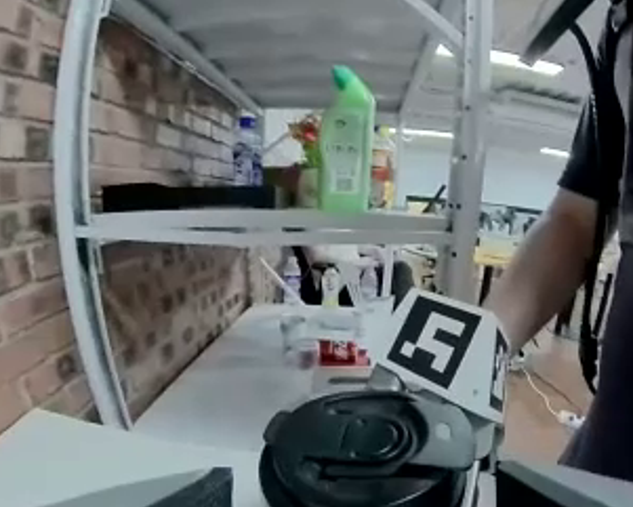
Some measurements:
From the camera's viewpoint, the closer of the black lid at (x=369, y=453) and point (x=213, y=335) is the black lid at (x=369, y=453).
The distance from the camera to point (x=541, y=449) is 122 cm.
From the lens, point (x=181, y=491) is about 6 cm away.
